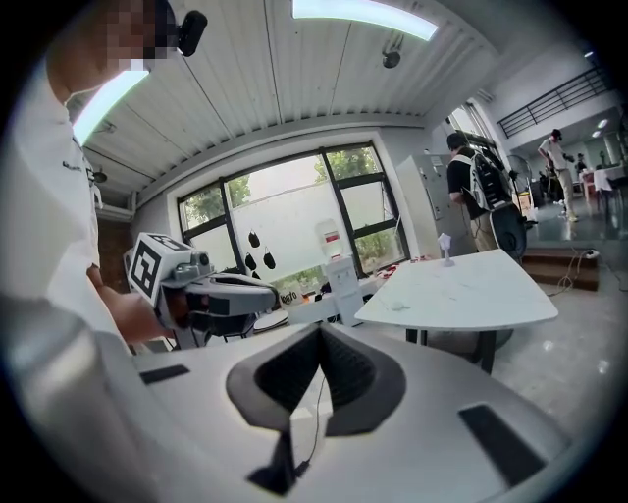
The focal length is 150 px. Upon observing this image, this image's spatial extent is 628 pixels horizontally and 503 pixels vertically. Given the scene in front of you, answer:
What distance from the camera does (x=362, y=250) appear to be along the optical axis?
233.1 centimetres

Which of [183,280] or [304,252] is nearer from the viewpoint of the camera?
[183,280]

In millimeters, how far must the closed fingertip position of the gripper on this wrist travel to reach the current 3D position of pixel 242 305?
79

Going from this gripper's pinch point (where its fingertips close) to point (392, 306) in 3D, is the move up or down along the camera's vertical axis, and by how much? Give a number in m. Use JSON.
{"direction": "down", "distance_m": 0.178}

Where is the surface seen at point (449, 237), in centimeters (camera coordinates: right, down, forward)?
(73.5, -7.4, 67.6)

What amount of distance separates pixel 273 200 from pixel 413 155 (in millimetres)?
2116

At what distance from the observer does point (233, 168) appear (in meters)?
1.939

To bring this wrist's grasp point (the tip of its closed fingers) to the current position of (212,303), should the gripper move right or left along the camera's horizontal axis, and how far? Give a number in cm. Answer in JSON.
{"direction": "left", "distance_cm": 10.5}

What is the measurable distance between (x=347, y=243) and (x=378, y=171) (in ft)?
4.562

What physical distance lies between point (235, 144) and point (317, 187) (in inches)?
53.92

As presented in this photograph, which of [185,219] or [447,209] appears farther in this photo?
[185,219]

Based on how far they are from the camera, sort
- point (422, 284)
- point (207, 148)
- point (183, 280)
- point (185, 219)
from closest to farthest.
point (183, 280) → point (422, 284) → point (207, 148) → point (185, 219)

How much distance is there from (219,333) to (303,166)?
8.297 feet

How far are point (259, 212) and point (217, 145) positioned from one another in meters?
1.210

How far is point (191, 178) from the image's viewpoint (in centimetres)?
171.9

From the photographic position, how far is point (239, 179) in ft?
6.979

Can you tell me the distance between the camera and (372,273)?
7.409ft

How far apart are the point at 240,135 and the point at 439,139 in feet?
12.138

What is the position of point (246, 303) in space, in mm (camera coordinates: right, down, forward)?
(-75, 54, 139)

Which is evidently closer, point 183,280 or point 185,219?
point 183,280

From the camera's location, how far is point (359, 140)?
2.190 m

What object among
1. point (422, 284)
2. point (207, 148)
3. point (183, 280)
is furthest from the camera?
point (207, 148)

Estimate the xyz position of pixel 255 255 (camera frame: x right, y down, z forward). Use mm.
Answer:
(-981, 85, 2164)

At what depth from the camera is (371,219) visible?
7.672 feet

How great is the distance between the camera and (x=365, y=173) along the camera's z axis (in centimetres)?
230.4

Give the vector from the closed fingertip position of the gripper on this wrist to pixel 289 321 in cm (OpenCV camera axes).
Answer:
(-38.5, 89.2, 172.4)

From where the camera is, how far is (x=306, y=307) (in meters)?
1.867
